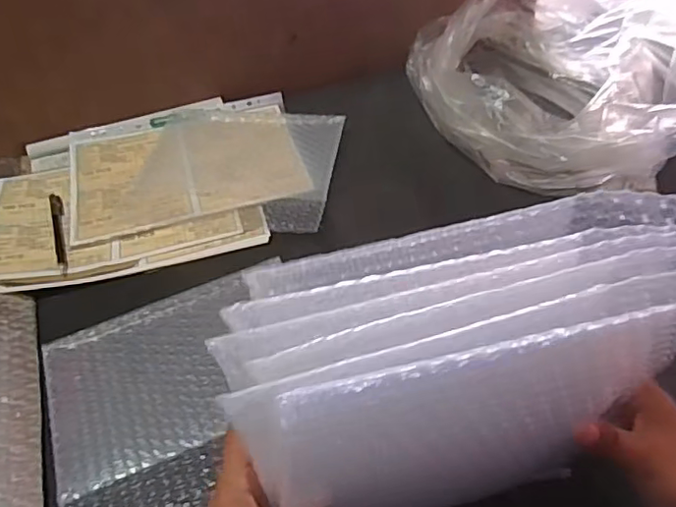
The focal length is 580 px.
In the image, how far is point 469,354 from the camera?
9.11 inches

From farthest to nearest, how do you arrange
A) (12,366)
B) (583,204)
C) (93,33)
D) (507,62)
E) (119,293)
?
(507,62) > (93,33) > (119,293) > (12,366) > (583,204)

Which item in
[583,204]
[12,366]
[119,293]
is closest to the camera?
[583,204]

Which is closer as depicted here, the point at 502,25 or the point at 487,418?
the point at 487,418

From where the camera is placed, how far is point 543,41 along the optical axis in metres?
0.91

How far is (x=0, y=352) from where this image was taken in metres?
0.57

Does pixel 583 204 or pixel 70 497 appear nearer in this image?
pixel 583 204

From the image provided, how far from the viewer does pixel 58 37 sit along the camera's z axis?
77.3cm

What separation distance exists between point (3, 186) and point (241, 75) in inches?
14.02

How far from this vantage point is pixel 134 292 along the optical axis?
2.083 feet

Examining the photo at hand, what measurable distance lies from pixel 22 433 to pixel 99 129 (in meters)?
0.47

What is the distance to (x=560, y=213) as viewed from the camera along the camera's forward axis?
311 mm

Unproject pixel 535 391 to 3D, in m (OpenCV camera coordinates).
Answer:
(0.093, 0.065, 0.274)

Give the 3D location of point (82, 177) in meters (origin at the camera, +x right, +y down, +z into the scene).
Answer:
(-0.338, -0.101, 0.768)

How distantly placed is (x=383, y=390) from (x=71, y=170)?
0.69m

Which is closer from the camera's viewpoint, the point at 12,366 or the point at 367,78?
the point at 12,366

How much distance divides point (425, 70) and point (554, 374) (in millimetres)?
595

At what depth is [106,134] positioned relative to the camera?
83.1 centimetres

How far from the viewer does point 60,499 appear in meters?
0.47

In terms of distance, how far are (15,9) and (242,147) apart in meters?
0.33

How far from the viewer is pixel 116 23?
783mm

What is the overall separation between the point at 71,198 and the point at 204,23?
0.30 metres

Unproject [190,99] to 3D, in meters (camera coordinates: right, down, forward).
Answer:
(-0.220, -0.229, 0.865)
